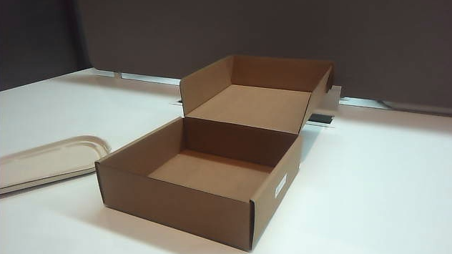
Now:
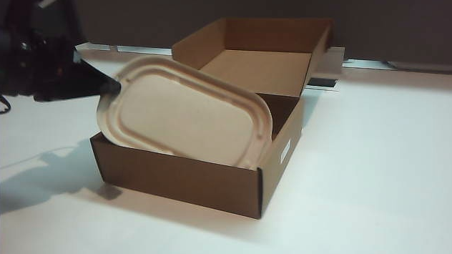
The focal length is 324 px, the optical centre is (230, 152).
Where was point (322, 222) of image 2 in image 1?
out of view
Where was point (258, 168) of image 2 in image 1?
[251, 201]
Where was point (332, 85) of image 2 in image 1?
[329, 122]
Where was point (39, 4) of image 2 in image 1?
moved
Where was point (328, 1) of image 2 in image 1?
[331, 44]
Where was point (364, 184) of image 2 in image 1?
[355, 222]
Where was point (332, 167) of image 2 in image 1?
[326, 203]
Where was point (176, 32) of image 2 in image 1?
[186, 64]
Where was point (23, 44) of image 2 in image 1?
moved
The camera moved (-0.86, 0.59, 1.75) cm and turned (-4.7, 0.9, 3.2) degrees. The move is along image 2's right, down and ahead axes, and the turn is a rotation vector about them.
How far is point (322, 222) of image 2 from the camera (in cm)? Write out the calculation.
In image 1: out of view, so can't triangulate
Depth by eye: about 32.0 cm
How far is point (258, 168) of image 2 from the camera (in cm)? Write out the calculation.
In image 1: (251, 201)
Lens distortion: small
Corrected for the turn = (251, 201) rotated by (4.7, -0.9, -3.2) degrees = (248, 173)
Parallax in x = 248 - 258 = -10 px
Pixels from centre = 248 - 230 = 18 px
Depth = (focal length * move right - pixels from centre * move ahead) / parallax = (324 * (-0.86) - 18 * 1.75) / (-10) = (-278.64 - 31.5) / (-10) = -310.14 / (-10) = 31.0 cm
